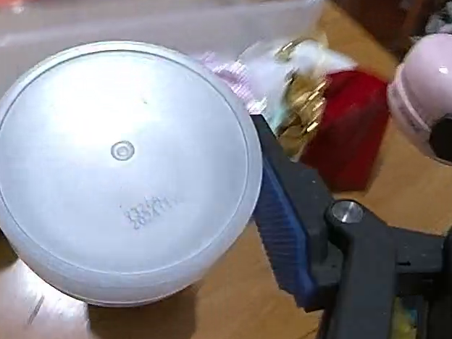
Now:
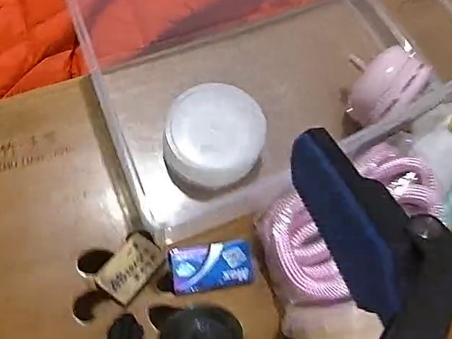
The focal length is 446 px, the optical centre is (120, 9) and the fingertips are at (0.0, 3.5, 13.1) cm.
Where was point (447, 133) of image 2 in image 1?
[277, 61]
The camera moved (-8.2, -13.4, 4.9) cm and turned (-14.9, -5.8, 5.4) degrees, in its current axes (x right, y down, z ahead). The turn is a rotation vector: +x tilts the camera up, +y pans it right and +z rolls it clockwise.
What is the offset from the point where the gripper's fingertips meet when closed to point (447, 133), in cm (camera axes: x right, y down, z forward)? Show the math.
In image 1: (277, 61)
Lens distortion: too large to triangulate
Depth by eye ≈ 22.7 cm
Right of the camera ≈ 21.5 cm
Down from the camera ≈ 8.2 cm
Offset = (right, down, depth) − fingertips = (21.5, 8.2, 22.7) − (0.0, 3.5, 13.1) = (21.5, 4.7, 9.6) cm
Between the fingers? no
